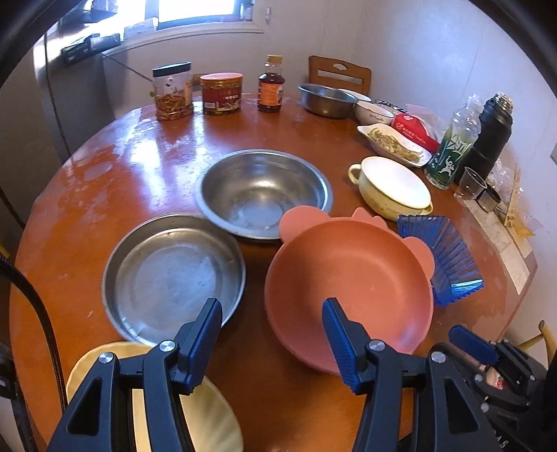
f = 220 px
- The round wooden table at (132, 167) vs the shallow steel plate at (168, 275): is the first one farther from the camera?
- yes
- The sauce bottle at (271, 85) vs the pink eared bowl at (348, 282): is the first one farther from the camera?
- yes
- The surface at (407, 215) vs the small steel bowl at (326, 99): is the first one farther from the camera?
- no
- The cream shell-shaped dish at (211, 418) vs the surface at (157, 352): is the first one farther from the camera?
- yes
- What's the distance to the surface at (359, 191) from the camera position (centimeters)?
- 31.9 centimeters, roughly.
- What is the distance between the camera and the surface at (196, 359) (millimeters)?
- Maybe 69 millimeters.
